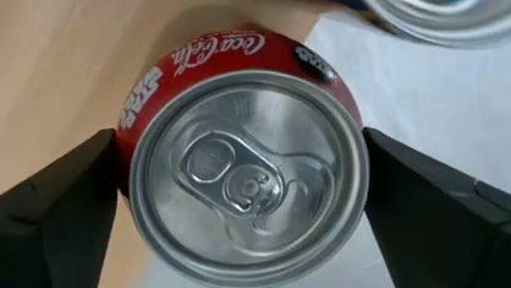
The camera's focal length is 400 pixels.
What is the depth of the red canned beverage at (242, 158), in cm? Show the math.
Real span ~ 5.3 cm
Edge pixels: (128, 178), (361, 139)
Span in the image = sqrt((361 - 128)**2 + (178 - 139)**2) = 236 px
Distance = focal length * real span / span in the image = 400 * 5.3 / 236 = 9.0 cm
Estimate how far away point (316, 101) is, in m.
0.087
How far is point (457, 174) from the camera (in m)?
0.085
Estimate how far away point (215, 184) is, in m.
0.091
